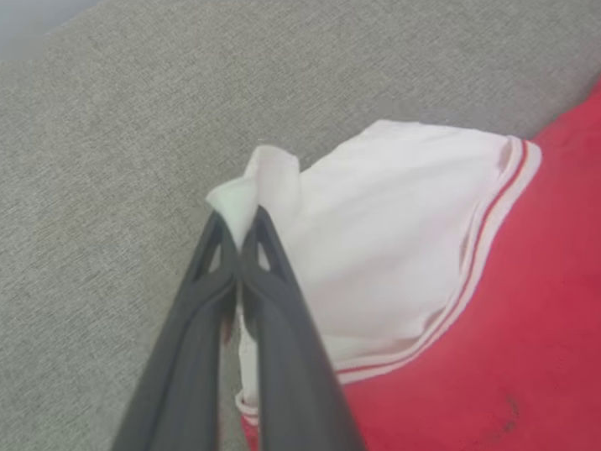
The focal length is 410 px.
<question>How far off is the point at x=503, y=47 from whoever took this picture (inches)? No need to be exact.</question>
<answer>about 9in</answer>
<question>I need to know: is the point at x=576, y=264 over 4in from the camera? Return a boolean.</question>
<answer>true</answer>
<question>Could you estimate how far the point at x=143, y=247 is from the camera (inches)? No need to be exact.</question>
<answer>about 7in</answer>
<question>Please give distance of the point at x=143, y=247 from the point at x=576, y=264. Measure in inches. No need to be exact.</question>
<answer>about 8in</answer>
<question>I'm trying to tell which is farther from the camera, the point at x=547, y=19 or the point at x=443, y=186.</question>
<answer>the point at x=547, y=19</answer>
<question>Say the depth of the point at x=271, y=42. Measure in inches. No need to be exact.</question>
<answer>about 9in</answer>
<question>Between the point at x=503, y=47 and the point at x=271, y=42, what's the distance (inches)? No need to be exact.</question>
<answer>about 5in</answer>
